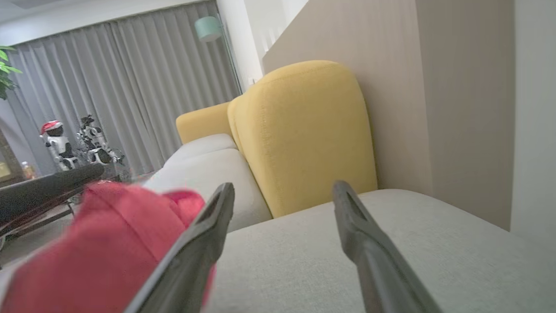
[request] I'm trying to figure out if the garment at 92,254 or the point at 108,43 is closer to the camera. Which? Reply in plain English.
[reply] It's the garment at 92,254.
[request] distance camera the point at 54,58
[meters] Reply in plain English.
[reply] The depth is 3.15 m.
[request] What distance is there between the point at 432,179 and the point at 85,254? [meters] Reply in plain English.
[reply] I get 0.59 m.
